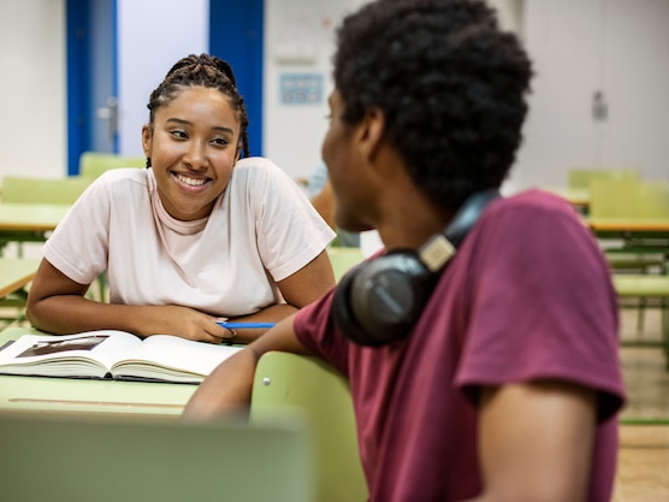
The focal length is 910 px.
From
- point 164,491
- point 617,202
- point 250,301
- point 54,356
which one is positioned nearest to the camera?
point 164,491

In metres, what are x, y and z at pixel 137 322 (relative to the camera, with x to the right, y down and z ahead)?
(-0.41, 0.15, 1.89)

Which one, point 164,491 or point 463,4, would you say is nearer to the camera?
point 164,491

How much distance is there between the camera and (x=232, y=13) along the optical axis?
24.2 feet

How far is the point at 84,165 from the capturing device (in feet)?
17.9

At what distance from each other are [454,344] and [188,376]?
819 mm

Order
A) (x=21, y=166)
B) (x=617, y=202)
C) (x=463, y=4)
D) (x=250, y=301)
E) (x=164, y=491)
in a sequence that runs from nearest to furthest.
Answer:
1. (x=164, y=491)
2. (x=463, y=4)
3. (x=250, y=301)
4. (x=617, y=202)
5. (x=21, y=166)

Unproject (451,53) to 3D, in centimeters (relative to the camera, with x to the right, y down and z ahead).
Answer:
(12, -20, 91)

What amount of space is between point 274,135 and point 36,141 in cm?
189

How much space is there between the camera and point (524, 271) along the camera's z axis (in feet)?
2.67

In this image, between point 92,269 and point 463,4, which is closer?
point 463,4

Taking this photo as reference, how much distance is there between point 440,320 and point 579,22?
6.53 metres

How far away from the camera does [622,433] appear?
11.7 ft

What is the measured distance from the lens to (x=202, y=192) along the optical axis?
194 cm

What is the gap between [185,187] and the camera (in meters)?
1.93

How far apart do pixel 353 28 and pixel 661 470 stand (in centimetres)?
267

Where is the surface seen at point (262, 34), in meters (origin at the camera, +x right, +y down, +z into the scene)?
(-0.59, -1.78, 7.45)

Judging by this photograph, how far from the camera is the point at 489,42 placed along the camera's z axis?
917mm

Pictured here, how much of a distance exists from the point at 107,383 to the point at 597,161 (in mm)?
6008

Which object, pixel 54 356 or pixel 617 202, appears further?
pixel 617 202

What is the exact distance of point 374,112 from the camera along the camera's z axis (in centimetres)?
98

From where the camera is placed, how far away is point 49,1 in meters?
6.89

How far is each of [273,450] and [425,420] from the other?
0.75 feet
